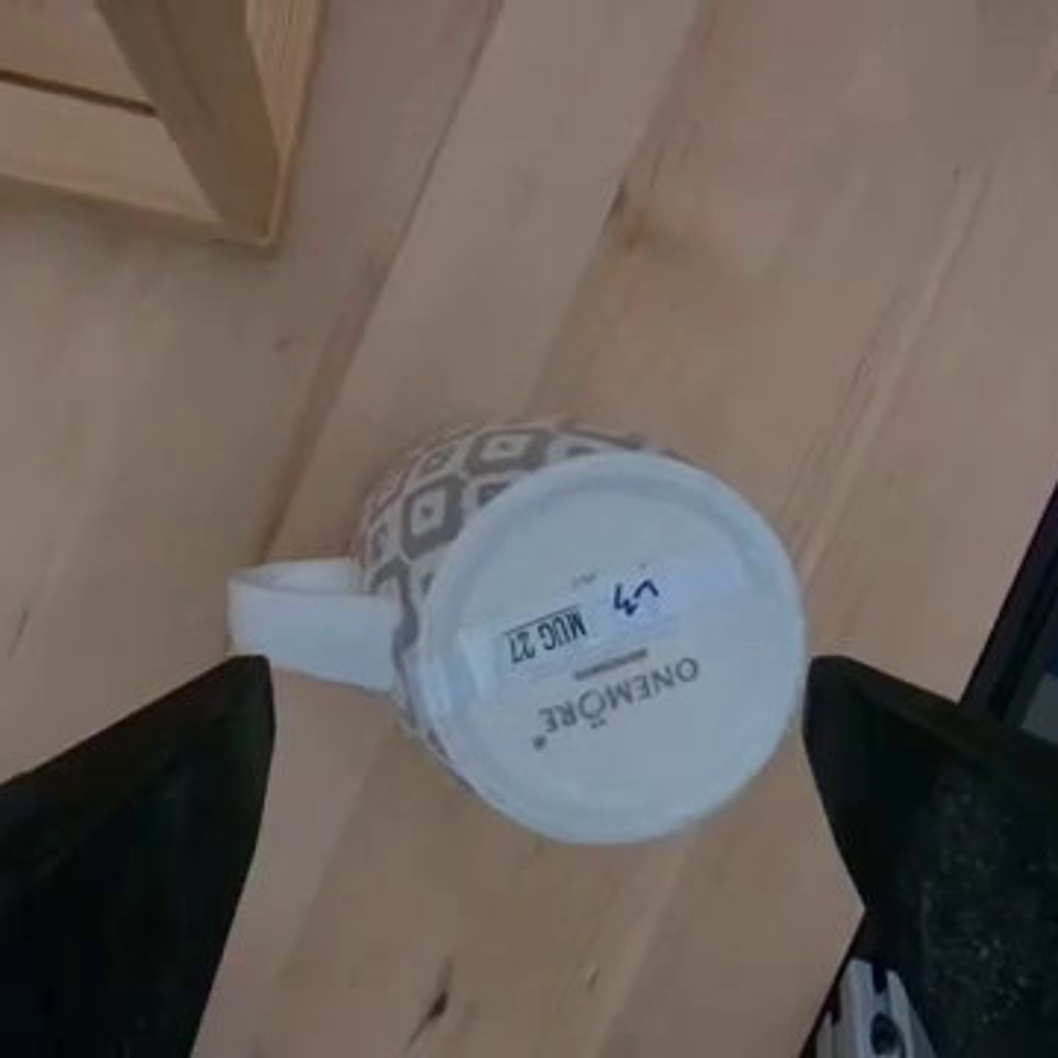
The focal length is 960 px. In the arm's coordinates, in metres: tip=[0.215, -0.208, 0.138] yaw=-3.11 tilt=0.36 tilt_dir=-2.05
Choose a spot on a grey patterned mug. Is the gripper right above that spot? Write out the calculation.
Grey patterned mug: at (592, 636)
Spot straight below the gripper: (484, 650)
Error right in the image ≈ 0.018 m
Error up in the image ≈ 0.001 m
Image right, in the arm's axes = (cos(yaw), sin(yaw)) = (cos(-3.11), sin(-3.11)) = (-1.000, -0.032)
Image up, in the arm's axes = (-sin(yaw), cos(yaw)) = (0.032, -1.000)
Move = error right × image right + error up × image up = 0.018 × (-1.000, -0.032) + 0.001 × (0.032, -1.000) = (-0.018, -0.002) m
New position = tip + move = (0.215, -0.208) + (-0.018, -0.002) = (0.197, -0.210) m
Distance to move = √((-0.018)² + (-0.002)²) = 0.018 m
Lined up (within 0.02 m)? 0.018 < 0.02, so yes
